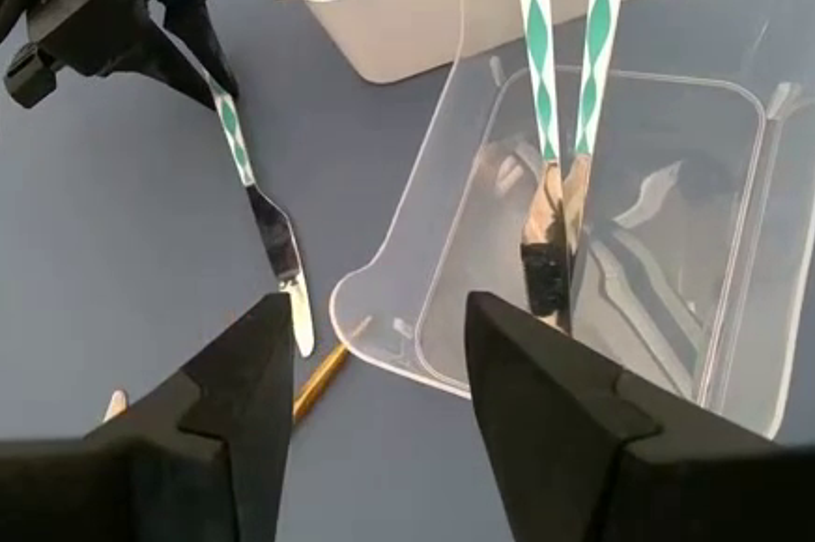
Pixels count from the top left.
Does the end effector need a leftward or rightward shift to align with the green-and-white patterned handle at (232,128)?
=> Looks like left.
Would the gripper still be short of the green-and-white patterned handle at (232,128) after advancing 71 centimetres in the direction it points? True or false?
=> false
